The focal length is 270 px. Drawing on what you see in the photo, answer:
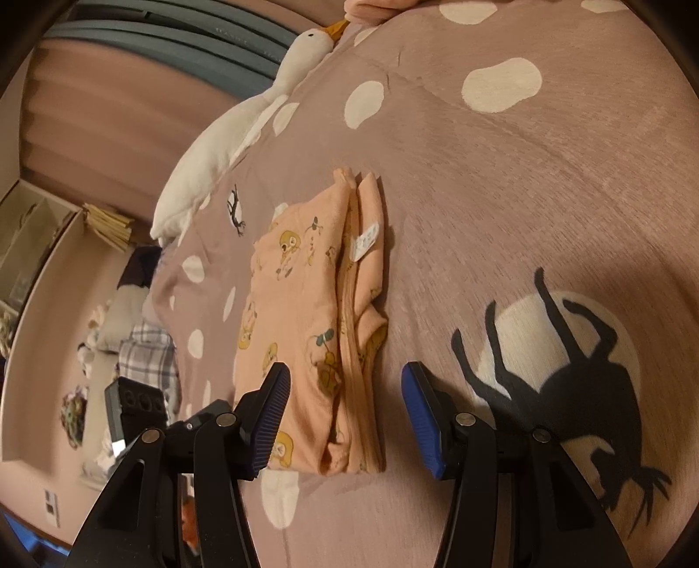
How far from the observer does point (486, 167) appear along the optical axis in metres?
0.114

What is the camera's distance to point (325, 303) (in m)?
0.146

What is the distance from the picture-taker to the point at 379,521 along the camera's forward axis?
9.3cm

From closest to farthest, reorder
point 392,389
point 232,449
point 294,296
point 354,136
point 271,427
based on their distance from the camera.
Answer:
point 232,449 → point 271,427 → point 392,389 → point 294,296 → point 354,136

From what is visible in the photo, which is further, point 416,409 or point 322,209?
point 322,209

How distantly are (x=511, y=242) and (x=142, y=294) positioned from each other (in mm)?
1570

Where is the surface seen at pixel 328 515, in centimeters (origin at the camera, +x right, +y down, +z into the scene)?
(-1.2, 12.2, 11.6)

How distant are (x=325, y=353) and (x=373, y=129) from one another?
22.0 cm

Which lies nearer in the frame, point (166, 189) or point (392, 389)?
point (392, 389)

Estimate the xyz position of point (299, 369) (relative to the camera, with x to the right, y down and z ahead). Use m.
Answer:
(-0.029, 0.040, 0.151)

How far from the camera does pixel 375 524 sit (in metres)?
0.093

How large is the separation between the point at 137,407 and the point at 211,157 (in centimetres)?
59.2

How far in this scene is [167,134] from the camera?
918 millimetres

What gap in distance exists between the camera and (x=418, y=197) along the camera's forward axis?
145 mm

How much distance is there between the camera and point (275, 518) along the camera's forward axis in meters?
0.150

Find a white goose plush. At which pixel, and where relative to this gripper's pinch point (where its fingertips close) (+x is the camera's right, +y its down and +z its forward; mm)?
(245, 127), offset (-265, -475, 416)

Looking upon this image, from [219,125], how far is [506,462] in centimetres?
79.6

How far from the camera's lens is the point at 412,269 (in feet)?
0.439
